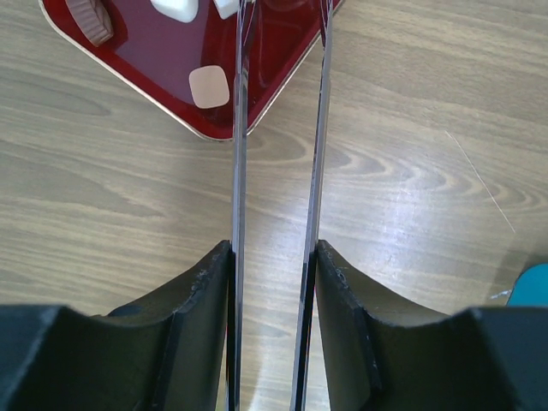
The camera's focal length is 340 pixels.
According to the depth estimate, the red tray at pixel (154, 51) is 9.5 in from the camera.
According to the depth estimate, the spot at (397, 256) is 11.2 in from the camera.
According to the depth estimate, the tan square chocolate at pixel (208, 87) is 9.3 in from the camera.
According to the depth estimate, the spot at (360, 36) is 9.3 in from the camera.
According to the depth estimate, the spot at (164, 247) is 11.3 in from the camera.
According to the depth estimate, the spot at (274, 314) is 12.0 in from the camera.
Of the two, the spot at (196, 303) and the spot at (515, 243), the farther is the spot at (515, 243).
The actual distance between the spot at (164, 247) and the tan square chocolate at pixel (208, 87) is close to 5.4 in.
